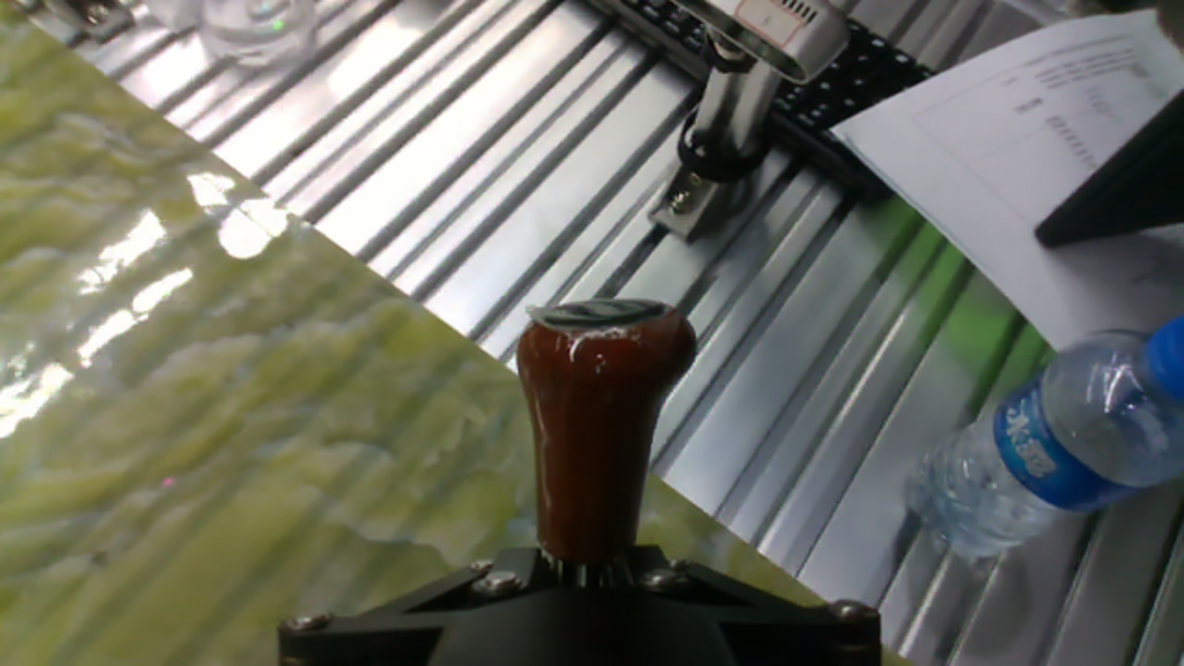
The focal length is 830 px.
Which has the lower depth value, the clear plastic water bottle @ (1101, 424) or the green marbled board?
That's the clear plastic water bottle.
